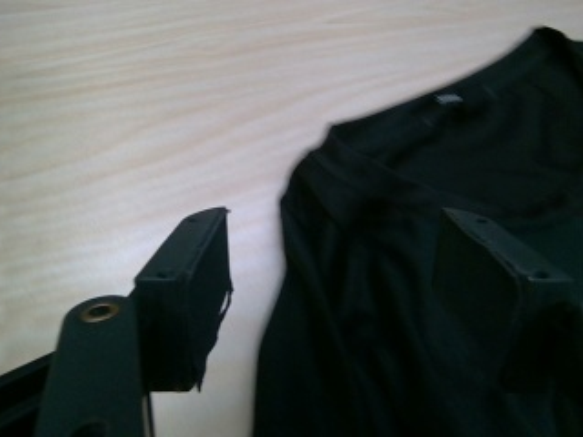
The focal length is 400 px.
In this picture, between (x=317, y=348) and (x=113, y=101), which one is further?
(x=113, y=101)

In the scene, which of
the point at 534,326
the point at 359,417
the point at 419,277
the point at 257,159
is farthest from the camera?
the point at 257,159

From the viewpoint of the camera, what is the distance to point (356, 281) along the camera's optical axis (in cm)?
15.8

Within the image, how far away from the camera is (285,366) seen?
14.0 cm

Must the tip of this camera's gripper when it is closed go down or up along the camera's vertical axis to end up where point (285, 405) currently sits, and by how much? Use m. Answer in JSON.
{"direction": "down", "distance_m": 0.056}

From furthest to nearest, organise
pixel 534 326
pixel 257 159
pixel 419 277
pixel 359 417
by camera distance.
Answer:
pixel 257 159 > pixel 419 277 > pixel 359 417 > pixel 534 326

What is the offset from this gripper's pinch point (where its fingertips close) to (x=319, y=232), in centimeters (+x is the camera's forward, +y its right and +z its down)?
(5.6, 0.0, -0.2)

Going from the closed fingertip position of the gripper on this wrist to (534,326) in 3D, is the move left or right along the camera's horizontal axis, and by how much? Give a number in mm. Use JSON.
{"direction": "right", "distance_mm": 31}

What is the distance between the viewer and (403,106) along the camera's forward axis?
21.3cm

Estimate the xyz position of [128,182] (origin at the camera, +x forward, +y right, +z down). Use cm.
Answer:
(17.9, -7.3, -1.6)

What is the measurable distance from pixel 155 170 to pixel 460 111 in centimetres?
16.1

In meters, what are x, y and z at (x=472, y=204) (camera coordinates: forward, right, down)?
(0.180, 0.084, -0.006)

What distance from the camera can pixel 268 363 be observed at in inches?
5.54

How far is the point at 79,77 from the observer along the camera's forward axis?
21.2 cm

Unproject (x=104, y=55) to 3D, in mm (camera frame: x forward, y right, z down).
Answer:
(223, -104, -91)

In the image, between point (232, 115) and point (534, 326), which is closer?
point (534, 326)

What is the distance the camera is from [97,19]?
0.787ft

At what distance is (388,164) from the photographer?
0.627 ft

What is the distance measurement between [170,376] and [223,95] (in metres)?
0.167

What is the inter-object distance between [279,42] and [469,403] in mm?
209

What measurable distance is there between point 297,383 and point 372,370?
1.07 inches

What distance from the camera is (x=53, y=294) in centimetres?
15.1

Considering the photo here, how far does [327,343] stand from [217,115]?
0.410 feet

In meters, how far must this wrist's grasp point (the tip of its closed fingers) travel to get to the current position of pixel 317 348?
0.050

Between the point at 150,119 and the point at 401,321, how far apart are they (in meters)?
0.152

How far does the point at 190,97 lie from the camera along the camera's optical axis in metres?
0.208

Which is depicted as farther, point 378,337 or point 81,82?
point 81,82
